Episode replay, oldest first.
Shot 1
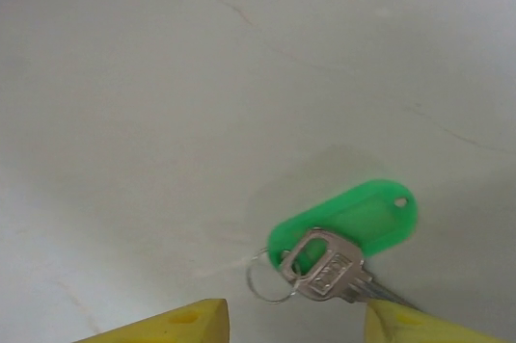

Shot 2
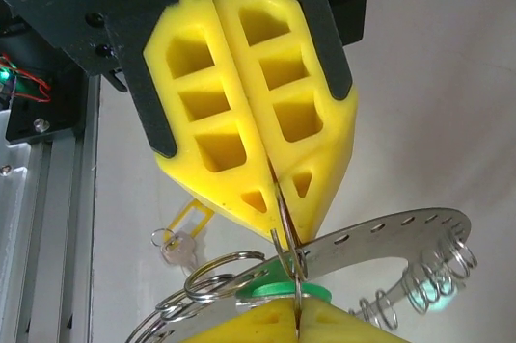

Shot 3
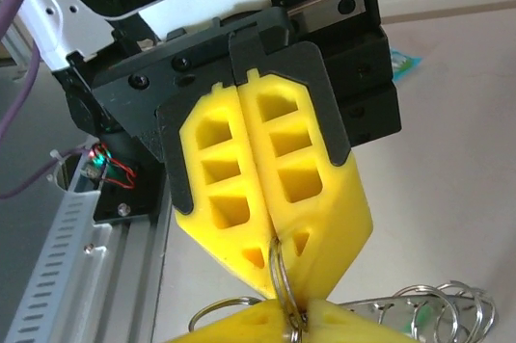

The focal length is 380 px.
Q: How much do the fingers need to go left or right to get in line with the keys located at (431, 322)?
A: 103 millimetres to the right
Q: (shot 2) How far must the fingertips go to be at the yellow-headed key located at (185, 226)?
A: ~222 millimetres
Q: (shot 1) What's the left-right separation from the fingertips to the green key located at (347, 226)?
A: 15 millimetres to the right
